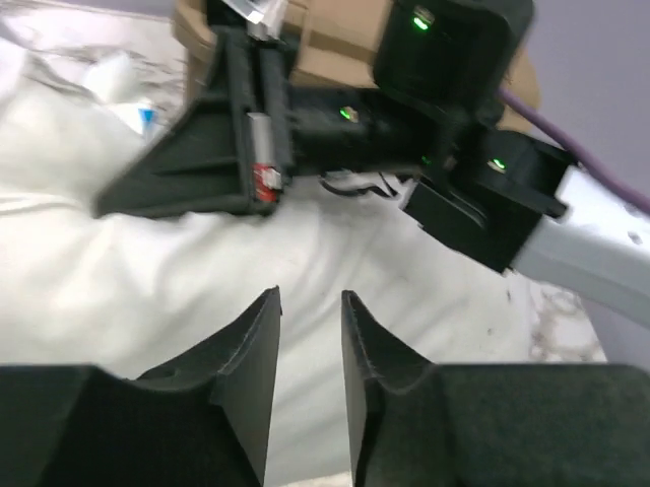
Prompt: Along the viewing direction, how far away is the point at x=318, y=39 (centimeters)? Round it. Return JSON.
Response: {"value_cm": 40}

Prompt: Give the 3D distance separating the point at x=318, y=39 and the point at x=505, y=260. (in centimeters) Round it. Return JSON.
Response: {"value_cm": 30}

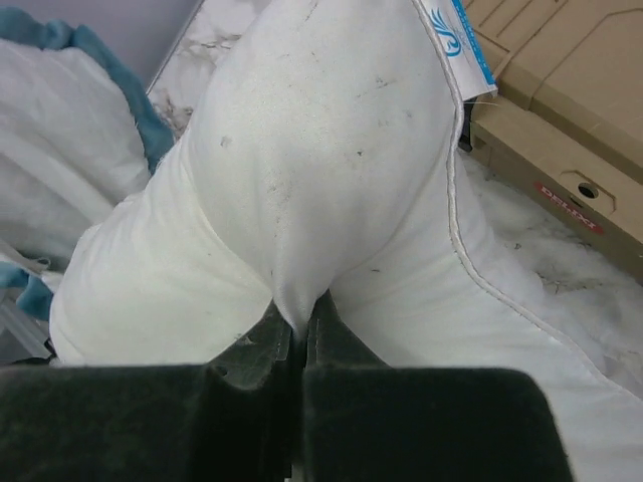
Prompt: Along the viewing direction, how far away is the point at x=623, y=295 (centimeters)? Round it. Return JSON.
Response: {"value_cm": 41}

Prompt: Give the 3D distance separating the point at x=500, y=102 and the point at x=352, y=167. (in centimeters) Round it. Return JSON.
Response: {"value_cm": 24}

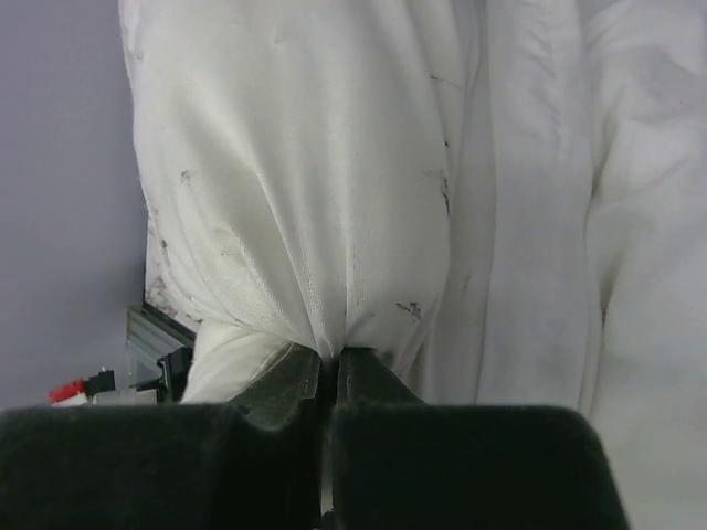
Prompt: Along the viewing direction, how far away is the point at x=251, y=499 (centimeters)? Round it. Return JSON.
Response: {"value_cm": 4}

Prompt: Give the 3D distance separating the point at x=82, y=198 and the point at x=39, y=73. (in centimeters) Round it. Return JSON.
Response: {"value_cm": 19}

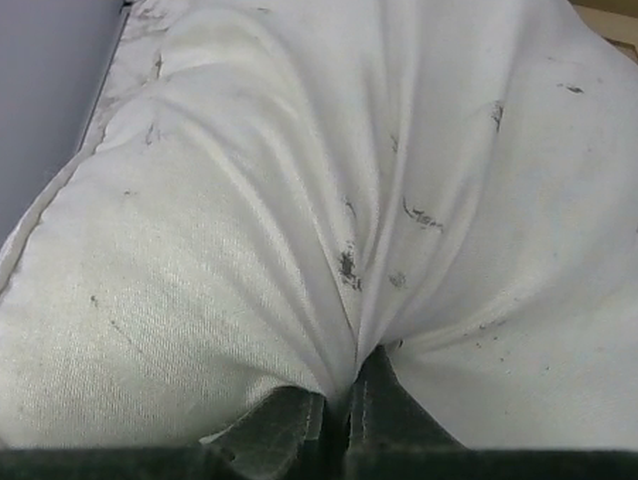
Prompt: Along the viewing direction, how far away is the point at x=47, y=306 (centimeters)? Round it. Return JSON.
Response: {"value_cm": 11}

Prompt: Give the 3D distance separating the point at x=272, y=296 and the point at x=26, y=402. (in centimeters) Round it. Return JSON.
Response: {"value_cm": 5}

